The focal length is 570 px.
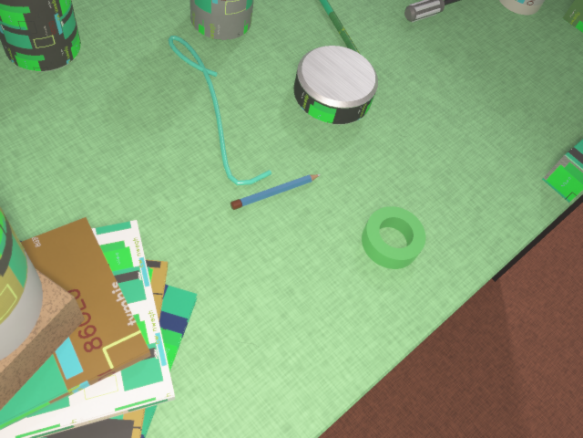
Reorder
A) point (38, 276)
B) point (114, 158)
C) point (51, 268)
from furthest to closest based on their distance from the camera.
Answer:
1. point (114, 158)
2. point (51, 268)
3. point (38, 276)

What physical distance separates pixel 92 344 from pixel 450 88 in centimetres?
46.7

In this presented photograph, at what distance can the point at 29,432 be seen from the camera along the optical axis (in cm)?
38.6

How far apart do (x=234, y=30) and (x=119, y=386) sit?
391mm

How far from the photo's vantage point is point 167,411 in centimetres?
43.4

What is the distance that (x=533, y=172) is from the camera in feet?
1.988

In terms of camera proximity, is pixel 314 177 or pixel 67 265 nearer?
pixel 67 265

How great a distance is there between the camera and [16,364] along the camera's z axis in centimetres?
36.3

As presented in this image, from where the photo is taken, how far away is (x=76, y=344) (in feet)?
1.340

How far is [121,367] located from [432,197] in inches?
13.05

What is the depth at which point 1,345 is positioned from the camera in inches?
13.41

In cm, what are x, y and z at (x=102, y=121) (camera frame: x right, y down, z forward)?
(-18.4, -9.4, 55.9)

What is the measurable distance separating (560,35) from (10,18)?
63.1 cm

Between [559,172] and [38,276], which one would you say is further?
[559,172]

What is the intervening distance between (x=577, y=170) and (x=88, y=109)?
0.482 meters

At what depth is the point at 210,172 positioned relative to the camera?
0.547 m

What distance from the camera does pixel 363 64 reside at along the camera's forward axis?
0.600 metres

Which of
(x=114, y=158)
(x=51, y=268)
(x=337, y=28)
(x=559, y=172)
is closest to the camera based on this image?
(x=51, y=268)

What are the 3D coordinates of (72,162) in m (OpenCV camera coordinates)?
(-0.202, -0.052, 0.531)

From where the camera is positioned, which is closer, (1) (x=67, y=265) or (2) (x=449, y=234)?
(1) (x=67, y=265)

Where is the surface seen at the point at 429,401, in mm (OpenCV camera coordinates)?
(323, 428, 1346)

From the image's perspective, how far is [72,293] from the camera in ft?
1.400

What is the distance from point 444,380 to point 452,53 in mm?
924
